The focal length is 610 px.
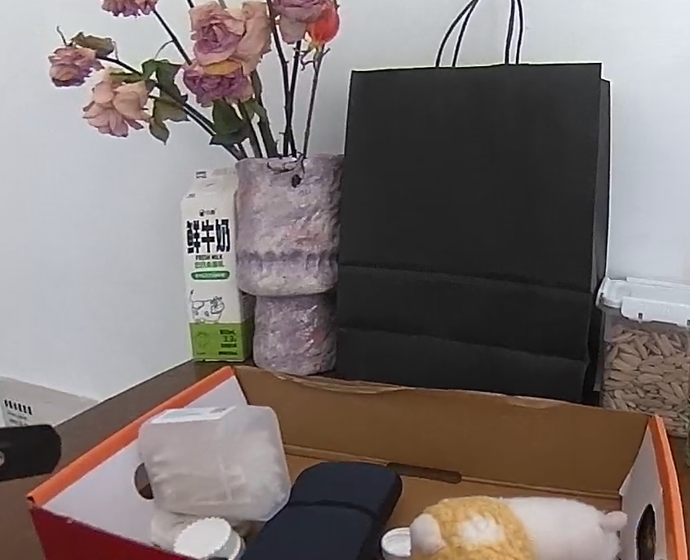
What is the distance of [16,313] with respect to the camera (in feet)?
3.786

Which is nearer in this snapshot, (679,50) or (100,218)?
(679,50)

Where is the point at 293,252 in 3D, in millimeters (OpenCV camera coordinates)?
(-54, -30, 640)

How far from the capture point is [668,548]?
229 mm

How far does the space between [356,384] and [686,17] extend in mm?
492

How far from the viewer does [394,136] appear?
0.580 m

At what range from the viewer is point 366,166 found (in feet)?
1.961

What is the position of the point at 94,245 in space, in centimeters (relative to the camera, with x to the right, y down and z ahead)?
(-42.8, -7.6, 98.2)

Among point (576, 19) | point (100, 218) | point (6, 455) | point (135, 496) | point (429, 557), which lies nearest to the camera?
point (6, 455)

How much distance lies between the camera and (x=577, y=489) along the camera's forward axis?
0.391m

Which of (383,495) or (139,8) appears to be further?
(139,8)

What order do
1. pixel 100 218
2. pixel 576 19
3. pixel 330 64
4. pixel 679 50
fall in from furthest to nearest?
pixel 100 218 → pixel 330 64 → pixel 576 19 → pixel 679 50

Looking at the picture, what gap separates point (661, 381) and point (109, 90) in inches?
24.20

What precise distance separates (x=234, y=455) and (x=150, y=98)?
0.457 meters

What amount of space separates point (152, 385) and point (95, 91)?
1.102ft

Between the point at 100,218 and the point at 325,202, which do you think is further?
the point at 100,218

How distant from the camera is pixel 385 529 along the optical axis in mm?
370

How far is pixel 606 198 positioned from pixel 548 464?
27.7 centimetres

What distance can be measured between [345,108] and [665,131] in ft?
1.186

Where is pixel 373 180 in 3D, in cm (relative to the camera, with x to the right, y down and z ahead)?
(2.6, -9.8, 59.5)

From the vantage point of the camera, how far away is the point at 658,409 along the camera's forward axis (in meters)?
0.485

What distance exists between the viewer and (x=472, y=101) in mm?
538

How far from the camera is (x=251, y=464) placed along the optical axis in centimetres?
34.0
